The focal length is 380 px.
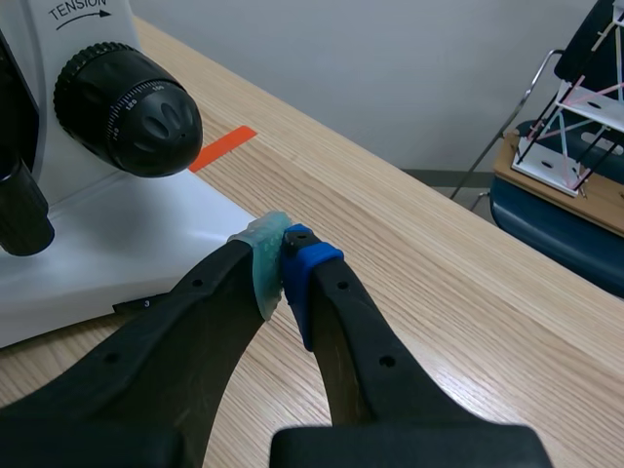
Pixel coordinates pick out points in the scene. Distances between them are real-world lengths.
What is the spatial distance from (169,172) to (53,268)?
0.09 meters

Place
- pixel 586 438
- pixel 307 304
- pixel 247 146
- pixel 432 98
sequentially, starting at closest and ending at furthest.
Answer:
pixel 307 304 → pixel 586 438 → pixel 247 146 → pixel 432 98

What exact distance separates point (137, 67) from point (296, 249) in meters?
0.13

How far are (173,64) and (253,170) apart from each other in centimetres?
20.1

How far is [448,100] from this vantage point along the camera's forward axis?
1222mm

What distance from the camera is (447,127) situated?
4.233 ft

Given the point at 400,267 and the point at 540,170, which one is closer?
the point at 400,267

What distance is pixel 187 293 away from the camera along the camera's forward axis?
8.5cm

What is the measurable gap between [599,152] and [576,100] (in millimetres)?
188

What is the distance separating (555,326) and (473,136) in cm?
110.3

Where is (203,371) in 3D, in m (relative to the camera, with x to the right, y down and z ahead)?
(-0.026, 0.032, 0.087)

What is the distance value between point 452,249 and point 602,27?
93.0 cm

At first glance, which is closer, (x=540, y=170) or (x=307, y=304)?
(x=307, y=304)

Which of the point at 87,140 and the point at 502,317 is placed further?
the point at 502,317

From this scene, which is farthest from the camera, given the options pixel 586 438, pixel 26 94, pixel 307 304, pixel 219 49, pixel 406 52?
pixel 406 52

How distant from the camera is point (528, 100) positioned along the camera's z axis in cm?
113.5

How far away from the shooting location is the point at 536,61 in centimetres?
107.0

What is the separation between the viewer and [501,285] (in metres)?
0.33

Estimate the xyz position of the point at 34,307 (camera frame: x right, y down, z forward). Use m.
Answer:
(-0.156, 0.042, 0.207)

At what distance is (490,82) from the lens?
45.14 inches

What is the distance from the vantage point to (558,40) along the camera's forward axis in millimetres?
1019

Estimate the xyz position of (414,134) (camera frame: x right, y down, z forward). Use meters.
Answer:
(0.337, -0.342, 1.330)

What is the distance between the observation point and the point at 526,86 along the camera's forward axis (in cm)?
111.6
